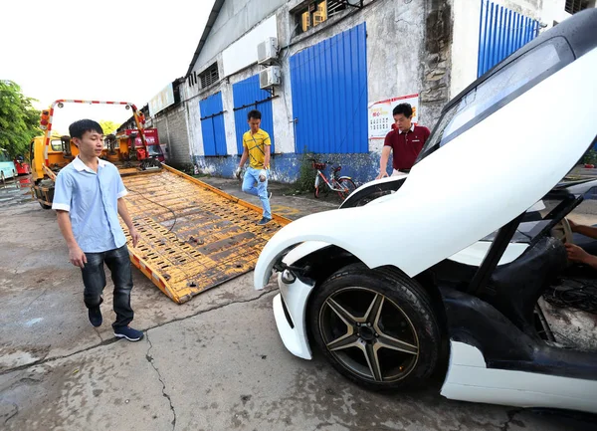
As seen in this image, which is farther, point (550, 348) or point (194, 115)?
point (194, 115)

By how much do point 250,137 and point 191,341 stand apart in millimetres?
3634

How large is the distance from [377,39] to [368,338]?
6264mm

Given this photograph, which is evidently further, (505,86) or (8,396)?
(8,396)

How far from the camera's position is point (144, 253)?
3.87 metres

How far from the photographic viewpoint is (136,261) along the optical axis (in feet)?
11.3

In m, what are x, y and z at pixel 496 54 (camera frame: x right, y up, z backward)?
(3.82, 3.12, -6.10)

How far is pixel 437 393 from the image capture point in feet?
5.97

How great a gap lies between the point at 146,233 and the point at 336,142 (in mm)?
4847

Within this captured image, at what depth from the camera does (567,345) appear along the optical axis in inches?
61.7

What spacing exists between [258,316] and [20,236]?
5.89 meters

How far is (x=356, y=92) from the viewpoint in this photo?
22.7 ft

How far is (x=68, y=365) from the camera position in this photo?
225cm

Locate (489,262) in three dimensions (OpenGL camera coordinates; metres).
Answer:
(0.88, -0.22, -1.46)

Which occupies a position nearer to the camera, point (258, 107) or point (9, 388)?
point (9, 388)

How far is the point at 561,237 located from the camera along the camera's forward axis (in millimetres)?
2049

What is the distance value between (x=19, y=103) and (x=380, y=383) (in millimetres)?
27539

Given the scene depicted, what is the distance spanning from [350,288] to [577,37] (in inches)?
57.3

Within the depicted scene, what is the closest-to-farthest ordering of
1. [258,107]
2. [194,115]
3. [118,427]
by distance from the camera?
[118,427] < [258,107] < [194,115]

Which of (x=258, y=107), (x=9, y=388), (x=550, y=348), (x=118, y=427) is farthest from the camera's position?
(x=258, y=107)

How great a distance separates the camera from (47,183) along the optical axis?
6.88 meters

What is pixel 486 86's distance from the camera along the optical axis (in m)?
1.86

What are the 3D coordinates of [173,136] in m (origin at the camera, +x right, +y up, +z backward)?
(-6.91, 4.35, -17.44)
